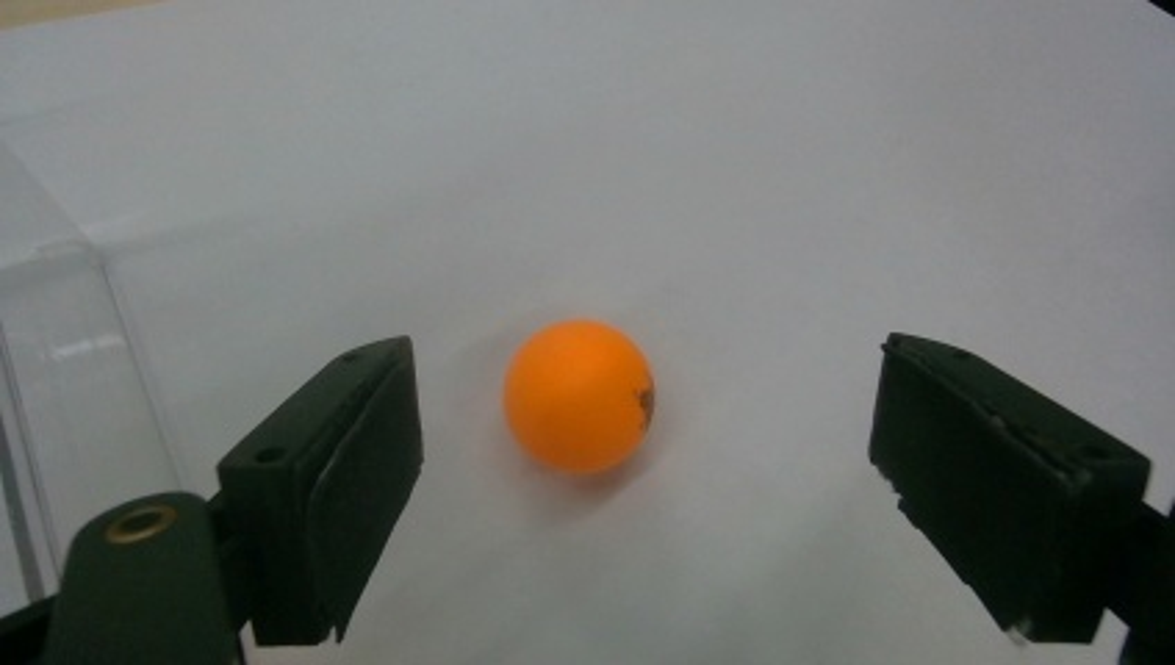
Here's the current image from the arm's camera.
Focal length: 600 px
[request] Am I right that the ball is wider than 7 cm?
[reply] No.
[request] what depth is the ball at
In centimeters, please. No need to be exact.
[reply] 14 cm.
